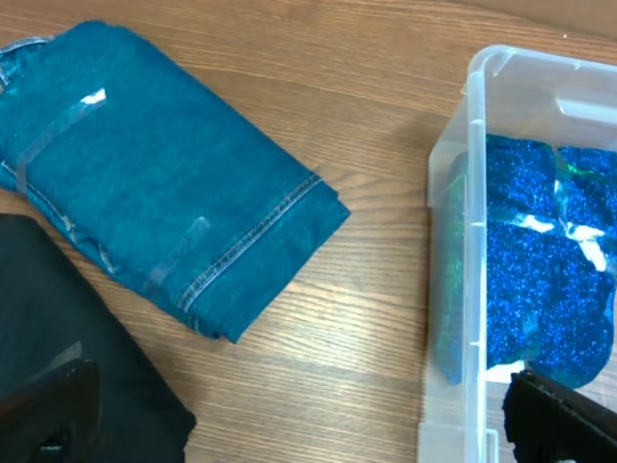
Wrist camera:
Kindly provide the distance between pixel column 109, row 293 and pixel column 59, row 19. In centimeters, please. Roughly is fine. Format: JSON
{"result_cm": 31}

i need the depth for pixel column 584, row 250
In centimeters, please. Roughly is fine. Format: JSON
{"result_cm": 38}

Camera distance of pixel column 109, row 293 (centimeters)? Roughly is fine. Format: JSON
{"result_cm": 38}

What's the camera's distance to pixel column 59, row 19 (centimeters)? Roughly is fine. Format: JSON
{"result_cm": 46}

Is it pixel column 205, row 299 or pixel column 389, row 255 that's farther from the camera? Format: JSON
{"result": "pixel column 389, row 255"}

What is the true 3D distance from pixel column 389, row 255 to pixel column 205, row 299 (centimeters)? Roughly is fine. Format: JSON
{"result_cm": 19}

